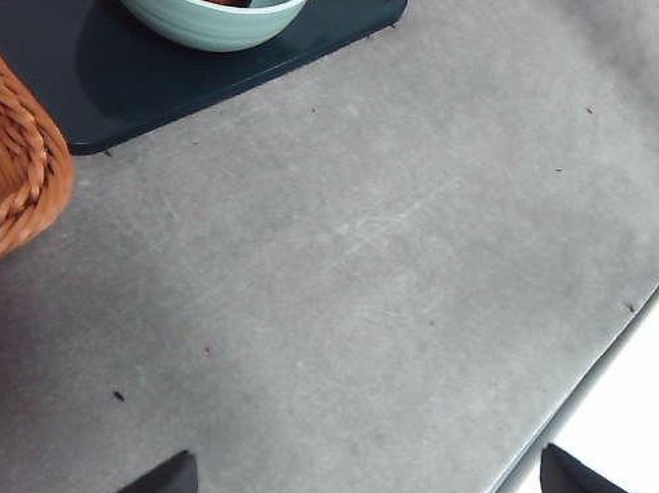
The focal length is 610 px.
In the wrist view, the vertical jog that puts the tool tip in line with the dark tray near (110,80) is 0.076 m up.
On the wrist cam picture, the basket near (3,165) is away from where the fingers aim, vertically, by 0.045 m up.
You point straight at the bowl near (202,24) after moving 0.082 m left and 0.101 m up.
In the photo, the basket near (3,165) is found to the left of the gripper.
